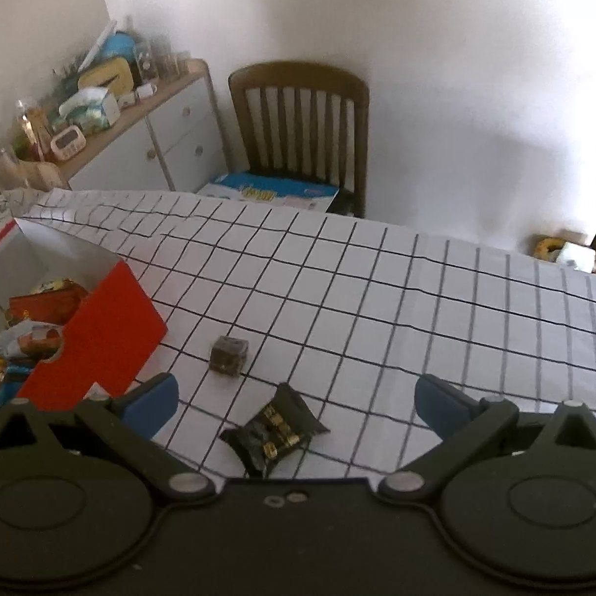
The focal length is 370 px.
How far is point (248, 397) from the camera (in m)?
0.307
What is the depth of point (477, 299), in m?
0.342
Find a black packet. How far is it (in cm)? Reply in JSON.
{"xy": [273, 431], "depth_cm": 25.8}
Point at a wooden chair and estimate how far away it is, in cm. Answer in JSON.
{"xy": [300, 124], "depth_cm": 97.2}
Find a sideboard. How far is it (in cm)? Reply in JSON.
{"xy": [158, 124], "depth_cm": 81.9}
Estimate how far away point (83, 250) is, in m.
0.324
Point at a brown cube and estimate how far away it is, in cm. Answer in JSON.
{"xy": [229, 354], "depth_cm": 30.9}
